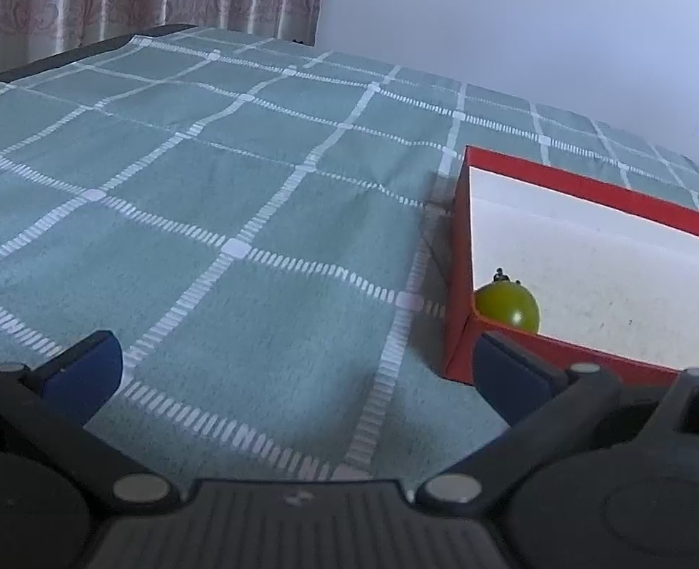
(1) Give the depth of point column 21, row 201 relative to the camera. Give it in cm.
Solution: Roughly 24.3 cm
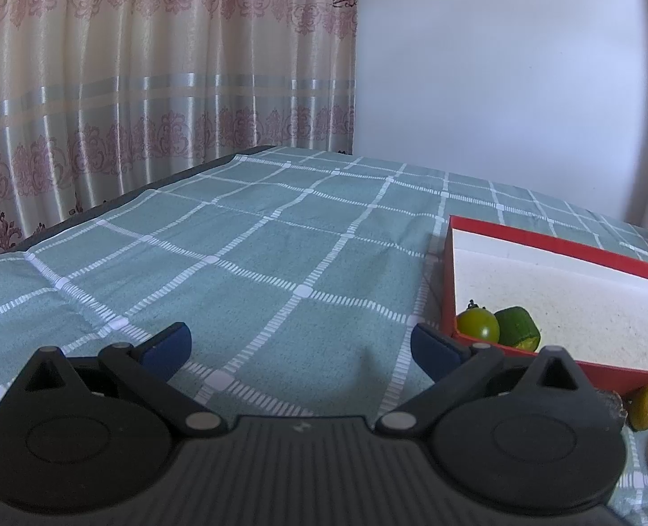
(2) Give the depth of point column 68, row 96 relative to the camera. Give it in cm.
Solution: Roughly 50.9 cm
